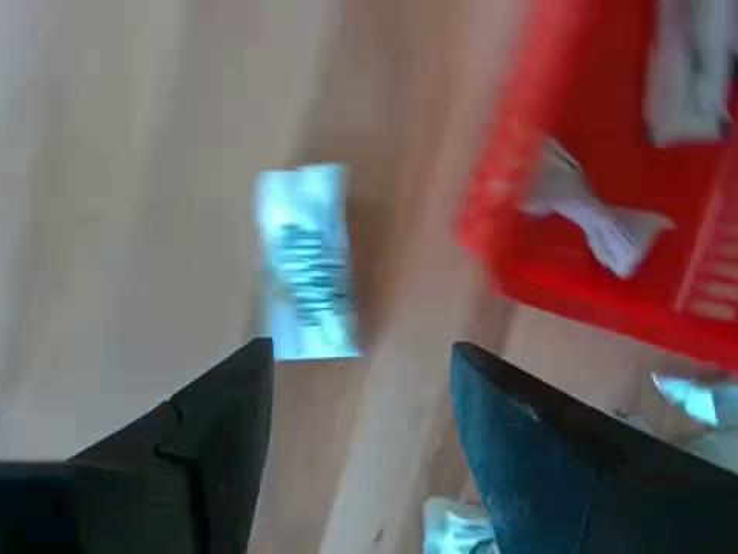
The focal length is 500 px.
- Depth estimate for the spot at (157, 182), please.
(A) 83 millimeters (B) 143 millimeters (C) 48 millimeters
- (B)
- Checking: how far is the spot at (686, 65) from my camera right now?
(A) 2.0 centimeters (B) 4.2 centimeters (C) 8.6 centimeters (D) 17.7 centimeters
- (D)
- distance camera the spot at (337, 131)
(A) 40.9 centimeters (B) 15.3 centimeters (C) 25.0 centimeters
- (B)
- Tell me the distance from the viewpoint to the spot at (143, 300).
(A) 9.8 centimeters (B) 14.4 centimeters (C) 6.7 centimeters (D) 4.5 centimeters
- (B)
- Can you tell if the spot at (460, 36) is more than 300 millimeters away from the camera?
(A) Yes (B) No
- (B)
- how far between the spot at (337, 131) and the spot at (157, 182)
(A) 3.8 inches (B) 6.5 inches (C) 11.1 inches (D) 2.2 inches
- (D)
